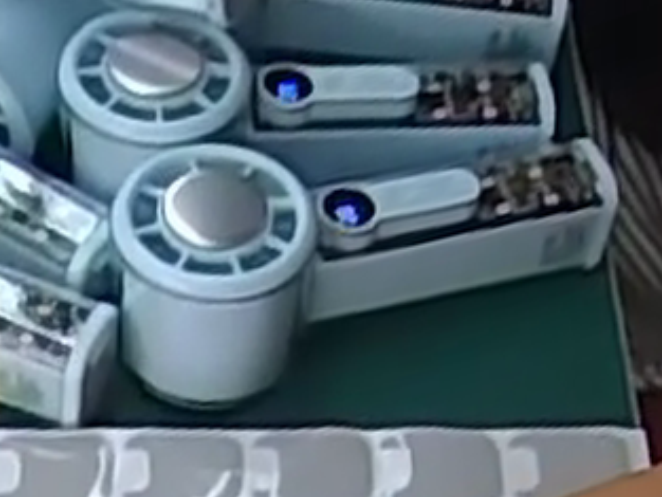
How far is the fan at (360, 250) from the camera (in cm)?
51.7
